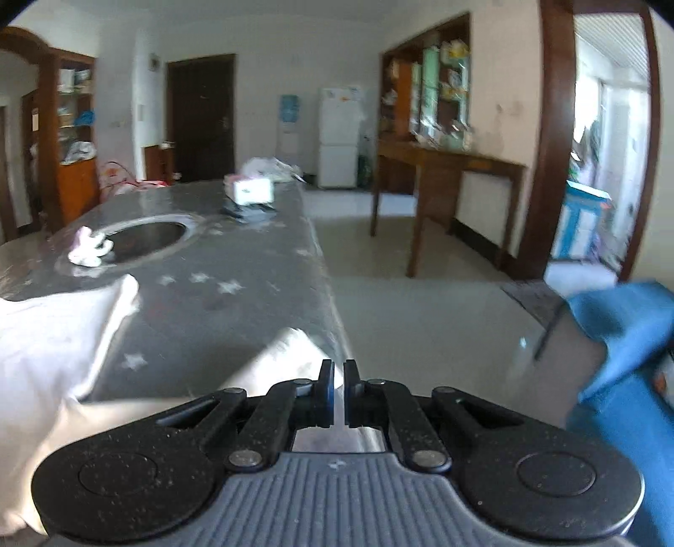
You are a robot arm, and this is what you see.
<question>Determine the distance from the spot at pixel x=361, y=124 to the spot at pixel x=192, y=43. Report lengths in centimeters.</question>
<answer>~278.8 centimeters</answer>
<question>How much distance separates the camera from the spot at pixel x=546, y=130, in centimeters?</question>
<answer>Roughly 136.4 centimeters.</answer>
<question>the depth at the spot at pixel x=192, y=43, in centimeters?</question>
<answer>Close to 297.4 centimeters.</answer>
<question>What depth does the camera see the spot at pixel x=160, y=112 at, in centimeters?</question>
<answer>Maybe 333.4 centimeters.</answer>
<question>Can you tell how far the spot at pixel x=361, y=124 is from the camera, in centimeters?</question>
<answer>It's 390.6 centimeters away.</answer>
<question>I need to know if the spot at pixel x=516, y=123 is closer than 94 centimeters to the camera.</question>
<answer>no</answer>
